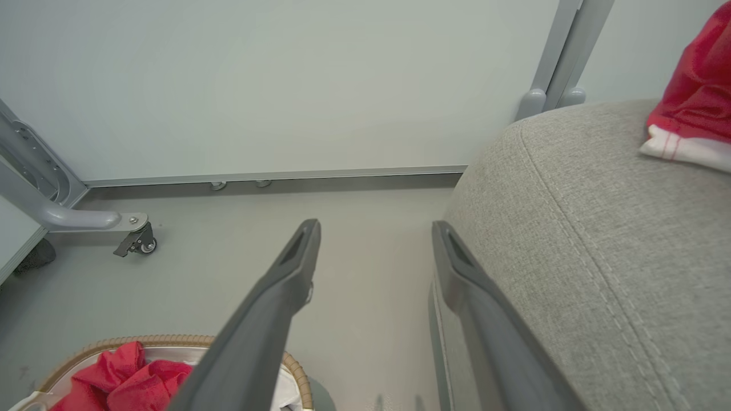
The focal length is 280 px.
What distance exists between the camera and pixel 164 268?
0.541m

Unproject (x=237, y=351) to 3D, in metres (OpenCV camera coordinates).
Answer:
(-0.028, 0.032, 0.061)

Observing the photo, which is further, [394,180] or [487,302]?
[394,180]

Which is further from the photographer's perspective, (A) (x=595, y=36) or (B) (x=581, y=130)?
(A) (x=595, y=36)

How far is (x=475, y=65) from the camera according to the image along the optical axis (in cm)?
44.3

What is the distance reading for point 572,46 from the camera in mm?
422

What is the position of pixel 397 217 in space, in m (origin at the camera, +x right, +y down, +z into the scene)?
(0.070, 0.027, 0.595)

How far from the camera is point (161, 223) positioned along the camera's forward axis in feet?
2.052

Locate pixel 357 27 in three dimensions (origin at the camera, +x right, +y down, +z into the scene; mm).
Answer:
(-11, -261, 407)

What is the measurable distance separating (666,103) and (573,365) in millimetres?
180

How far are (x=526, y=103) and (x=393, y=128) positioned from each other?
0.764 feet

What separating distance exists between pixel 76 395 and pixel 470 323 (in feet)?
1.293

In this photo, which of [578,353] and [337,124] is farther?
[337,124]

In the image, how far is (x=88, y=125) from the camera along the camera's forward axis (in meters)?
0.517

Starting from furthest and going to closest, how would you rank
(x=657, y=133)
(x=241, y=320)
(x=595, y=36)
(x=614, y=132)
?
(x=595, y=36), (x=614, y=132), (x=657, y=133), (x=241, y=320)

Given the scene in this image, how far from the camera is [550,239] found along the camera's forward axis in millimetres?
163

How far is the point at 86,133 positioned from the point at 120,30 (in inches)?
9.90

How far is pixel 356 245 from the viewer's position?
550mm

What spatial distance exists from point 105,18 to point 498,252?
603 millimetres

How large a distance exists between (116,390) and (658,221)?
17.58 inches

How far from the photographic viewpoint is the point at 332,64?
444 mm

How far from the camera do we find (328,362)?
1.342 ft

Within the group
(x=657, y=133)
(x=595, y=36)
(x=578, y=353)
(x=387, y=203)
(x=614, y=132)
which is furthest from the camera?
(x=387, y=203)
